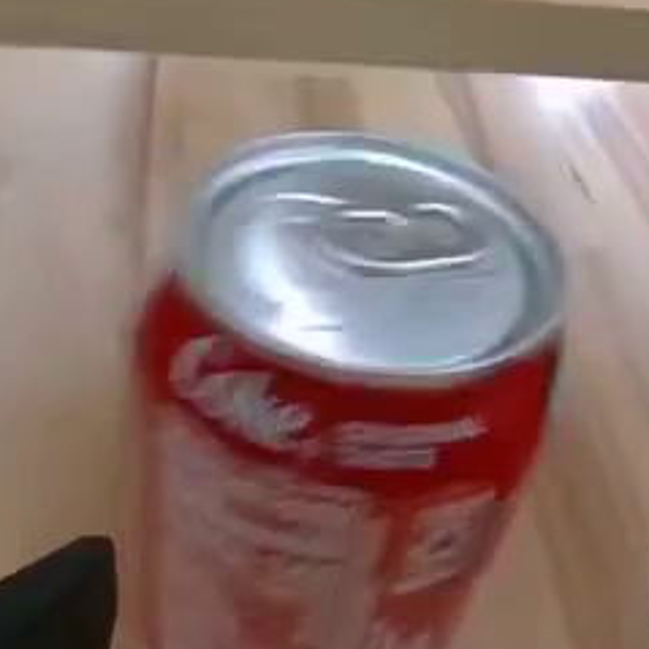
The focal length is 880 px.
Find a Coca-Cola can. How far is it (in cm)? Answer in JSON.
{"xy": [348, 346], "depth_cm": 10.8}
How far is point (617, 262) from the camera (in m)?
0.346
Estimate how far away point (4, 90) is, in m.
0.361
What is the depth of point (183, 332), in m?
0.115
